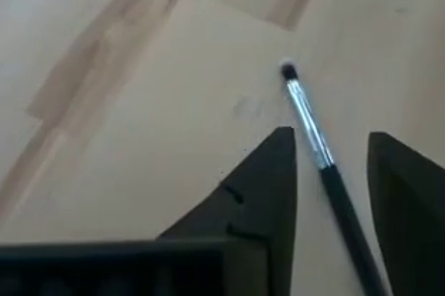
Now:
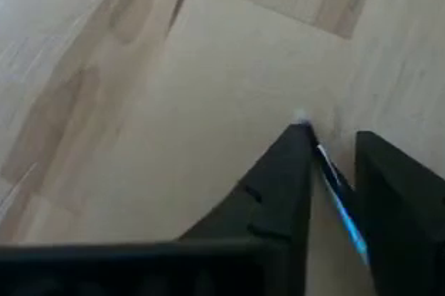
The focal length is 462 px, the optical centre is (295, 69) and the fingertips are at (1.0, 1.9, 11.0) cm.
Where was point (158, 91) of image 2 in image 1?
[153, 58]
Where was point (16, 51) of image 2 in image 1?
[48, 27]
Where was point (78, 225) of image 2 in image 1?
[85, 153]
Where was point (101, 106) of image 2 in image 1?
[111, 67]
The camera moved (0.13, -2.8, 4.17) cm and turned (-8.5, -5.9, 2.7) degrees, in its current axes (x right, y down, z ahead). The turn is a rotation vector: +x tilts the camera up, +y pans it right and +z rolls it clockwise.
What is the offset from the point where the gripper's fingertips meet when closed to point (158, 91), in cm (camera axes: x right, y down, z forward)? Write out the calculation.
In image 1: (153, 58)
Lens distortion: small
Without the rotation = (153, 58) rotated by (8.5, 5.9, -2.7) degrees = (200, -5)
Shift in y = -5 - 91 = -96 px
Pixels from centre = -5 - 69 = -74 px
Depth = (focal length * move down - pixels from centre * move ahead) / shift = (462 * (-2.8) - (-74) * 4.17) / (-96) = (-1293.6 - (-308.58)) / (-96) = -985.02 / (-96) = 10.3 cm
Right of the camera = (x - centre x) * depth / focal length = (158 - 295) * 10.3 / 462 = -3.1 cm
Down from the camera = (y - centre y) * depth / focal length = (91 - 69) * 10.3 / 462 = 0.5 cm
From the fingertips = (right, down, depth) - fingertips = (-3.1, 0.5, 10.3) - (1.0, 1.9, 11.0) = (-4.1, -1.4, -0.7) cm
Would closing now pinch that exact spot? maybe
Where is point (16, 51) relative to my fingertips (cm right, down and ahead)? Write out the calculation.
In image 1: (48, 27)
Lens distortion: small
Without the rotation = (48, 27) rotated by (8.5, 5.9, -2.7) degrees = (98, -29)
Shift in x = 98 - 16 = 82 px
Pixels from centre = 98 - 295 = -197 px
Depth = (focal length * move right - pixels from centre * move ahead) / shift = (462 * 0.13 - (-197) * 4.17) / 82 = (60.06 - (-821.49)) / 82 = 881.55 / 82 = 10.8 cm
Right of the camera = (x - centre x) * depth / focal length = (16 - 295) * 10.8 / 462 = -6.5 cm
Down from the camera = (y - centre y) * depth / focal length = (51 - 69) * 10.8 / 462 = -0.4 cm
From the fingertips = (right, down, depth) - fingertips = (-6.5, -0.4, 10.8) - (1.0, 1.9, 11.0) = (-7.5, -2.3, -0.2) cm
Would closing now pinch that exact spot? no
